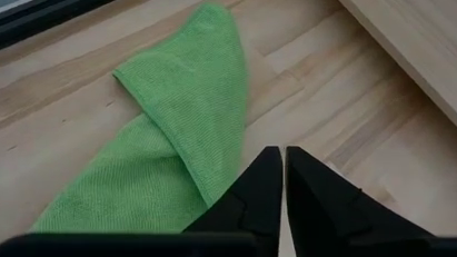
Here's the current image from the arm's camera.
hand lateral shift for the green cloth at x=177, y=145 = left by 67 millimeters
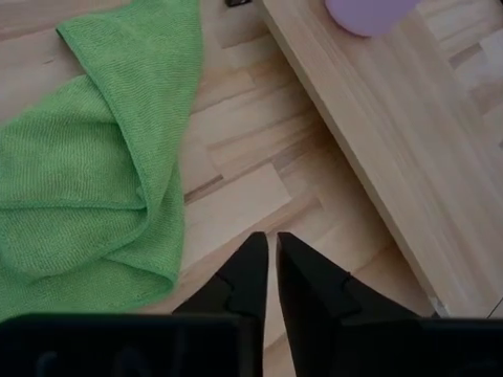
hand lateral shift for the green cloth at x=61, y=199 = left by 133 millimeters
